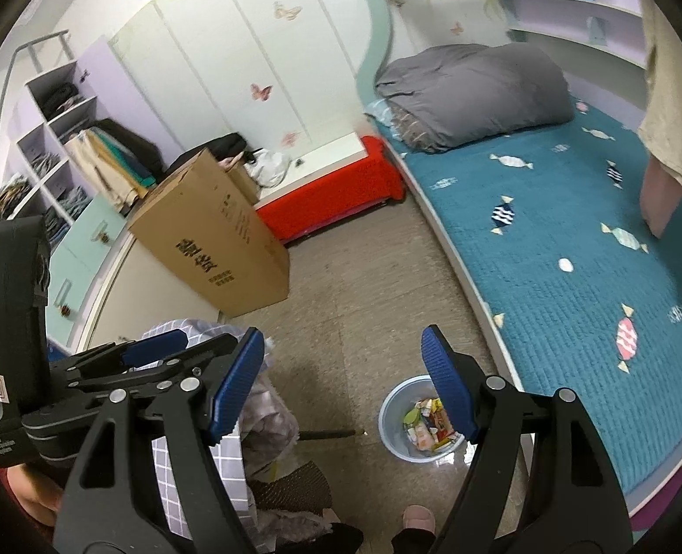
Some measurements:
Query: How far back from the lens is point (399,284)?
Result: 121.8 centimetres
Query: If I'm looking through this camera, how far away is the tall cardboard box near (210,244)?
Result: 111.8 centimetres
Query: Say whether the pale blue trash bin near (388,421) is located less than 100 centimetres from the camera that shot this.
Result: Yes
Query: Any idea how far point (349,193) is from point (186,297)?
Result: 105.5 centimetres
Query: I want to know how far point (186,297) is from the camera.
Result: 128.4 centimetres
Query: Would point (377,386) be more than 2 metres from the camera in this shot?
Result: No
